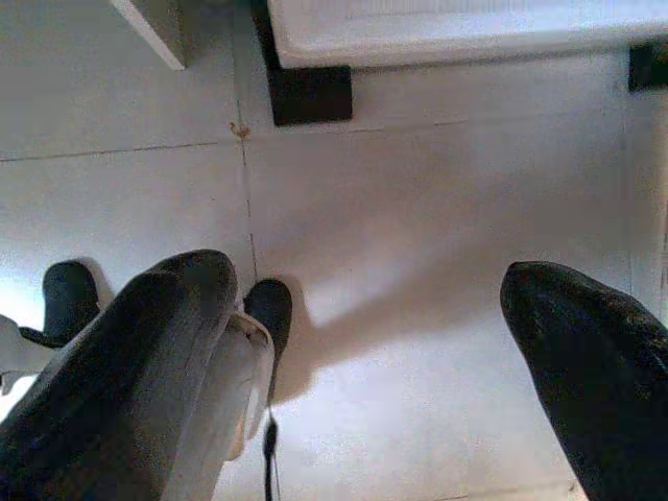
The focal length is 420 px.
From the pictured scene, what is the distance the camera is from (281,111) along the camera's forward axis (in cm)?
59.4

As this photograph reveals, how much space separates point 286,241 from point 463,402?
372mm

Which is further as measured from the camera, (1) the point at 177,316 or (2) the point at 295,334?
(2) the point at 295,334

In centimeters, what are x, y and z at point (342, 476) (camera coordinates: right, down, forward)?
(1.3, 36.0, 65.9)

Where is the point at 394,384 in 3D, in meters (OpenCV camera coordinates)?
(0.092, 0.214, 0.653)

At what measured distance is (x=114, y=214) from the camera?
0.592 m

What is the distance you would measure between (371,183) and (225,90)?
0.800ft

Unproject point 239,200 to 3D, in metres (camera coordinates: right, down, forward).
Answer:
(-0.136, -0.065, 0.607)

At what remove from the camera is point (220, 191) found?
602mm

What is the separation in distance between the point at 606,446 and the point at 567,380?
0.47 inches

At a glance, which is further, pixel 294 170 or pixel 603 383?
pixel 294 170

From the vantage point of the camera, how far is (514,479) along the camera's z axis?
26.22 inches

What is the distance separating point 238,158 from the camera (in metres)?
0.604

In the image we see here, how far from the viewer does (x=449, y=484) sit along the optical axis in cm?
66.7

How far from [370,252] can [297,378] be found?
222 mm

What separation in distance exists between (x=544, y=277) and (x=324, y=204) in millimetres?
540

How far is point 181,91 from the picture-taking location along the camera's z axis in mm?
595

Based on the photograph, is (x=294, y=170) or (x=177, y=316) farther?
(x=294, y=170)

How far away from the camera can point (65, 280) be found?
574 mm

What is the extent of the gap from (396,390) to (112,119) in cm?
57.7

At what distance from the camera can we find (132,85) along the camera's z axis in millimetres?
592
